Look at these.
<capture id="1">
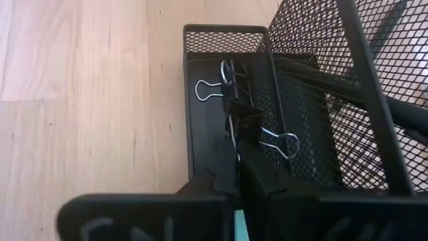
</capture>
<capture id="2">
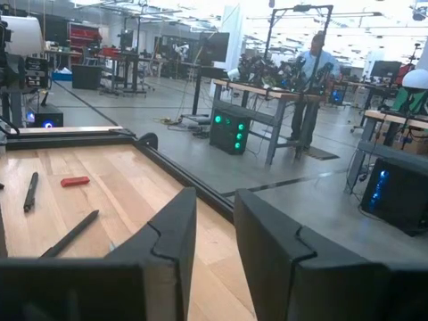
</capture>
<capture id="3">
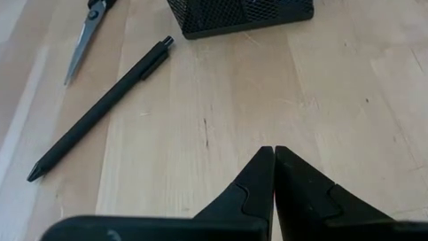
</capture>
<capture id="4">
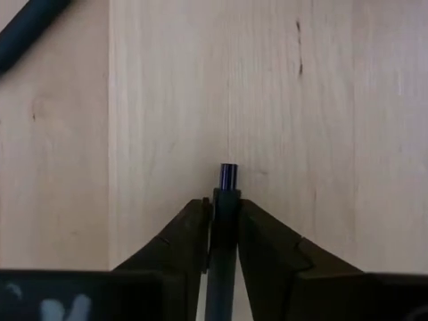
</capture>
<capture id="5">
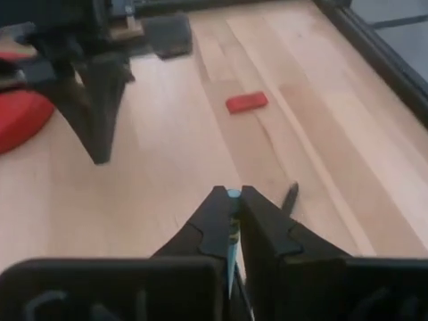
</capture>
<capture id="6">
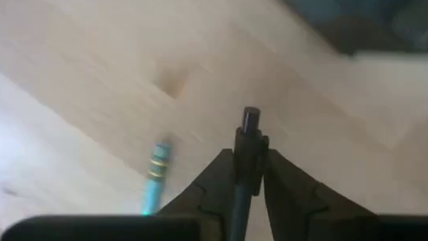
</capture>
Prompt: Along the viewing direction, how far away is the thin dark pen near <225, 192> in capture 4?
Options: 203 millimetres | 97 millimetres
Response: 97 millimetres

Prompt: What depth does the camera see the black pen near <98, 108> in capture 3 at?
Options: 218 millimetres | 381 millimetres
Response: 218 millimetres

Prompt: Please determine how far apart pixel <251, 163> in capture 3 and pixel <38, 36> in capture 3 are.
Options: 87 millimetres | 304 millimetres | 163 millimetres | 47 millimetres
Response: 304 millimetres

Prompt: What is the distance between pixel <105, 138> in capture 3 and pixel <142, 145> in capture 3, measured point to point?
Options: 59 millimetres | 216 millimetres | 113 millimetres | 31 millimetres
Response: 31 millimetres

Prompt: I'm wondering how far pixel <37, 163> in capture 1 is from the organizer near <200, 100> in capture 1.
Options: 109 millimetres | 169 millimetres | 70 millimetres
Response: 109 millimetres

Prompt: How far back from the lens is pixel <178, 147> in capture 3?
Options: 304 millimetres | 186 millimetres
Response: 186 millimetres

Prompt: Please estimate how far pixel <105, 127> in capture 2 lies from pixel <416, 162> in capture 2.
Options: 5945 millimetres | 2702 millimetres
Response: 2702 millimetres

